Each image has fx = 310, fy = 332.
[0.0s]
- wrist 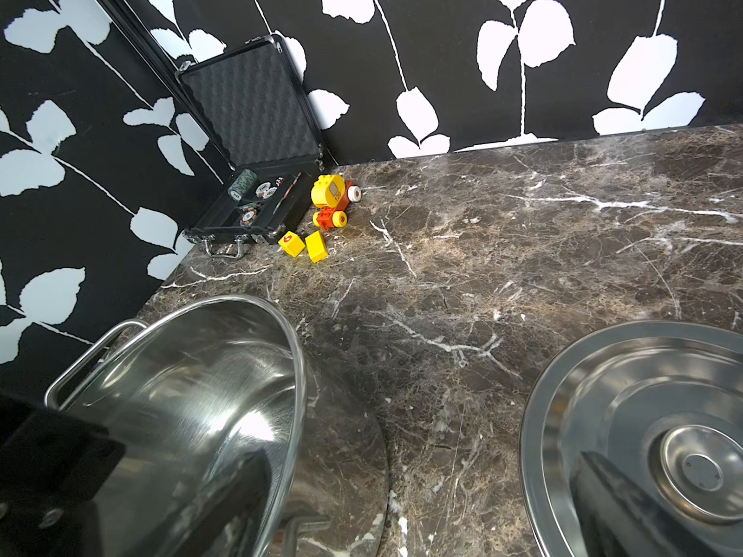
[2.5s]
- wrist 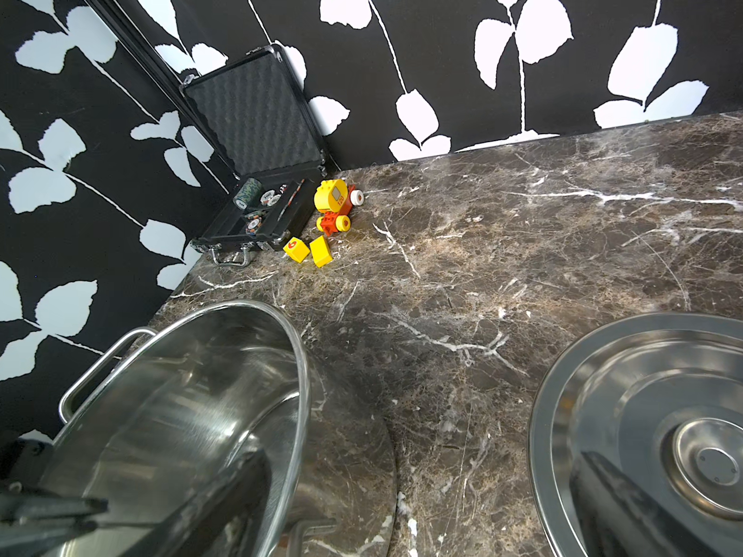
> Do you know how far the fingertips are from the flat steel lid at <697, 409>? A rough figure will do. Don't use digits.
twenty-eight centimetres
